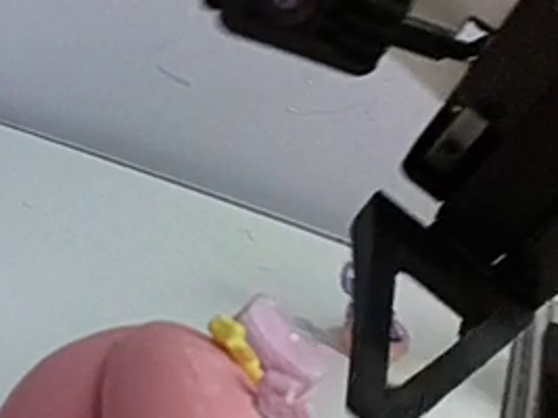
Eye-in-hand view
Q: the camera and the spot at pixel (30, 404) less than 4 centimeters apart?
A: No
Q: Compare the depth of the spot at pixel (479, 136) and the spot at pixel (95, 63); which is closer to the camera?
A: spot at pixel (479, 136)
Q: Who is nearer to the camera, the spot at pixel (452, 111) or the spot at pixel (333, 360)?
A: spot at pixel (452, 111)
